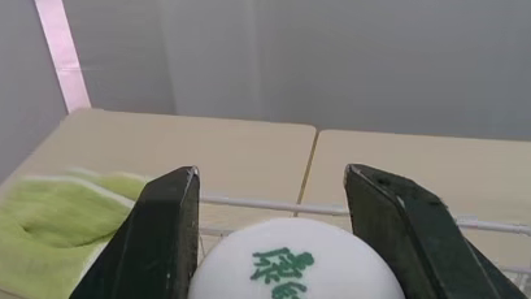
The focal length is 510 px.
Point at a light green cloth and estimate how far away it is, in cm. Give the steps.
Location: (44, 235)
Edge pixels: (4, 290), (86, 174)
Apparent span = sqrt((86 - 4)^2 + (290 - 174)^2) = 142 px
Real span ≈ 13.5 cm
Distance = focal length * real span / apparent span = 510 * 13.5 / 142 = 48.5 cm
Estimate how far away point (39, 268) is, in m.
0.464
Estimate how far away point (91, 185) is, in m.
0.534
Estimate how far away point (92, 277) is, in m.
0.067
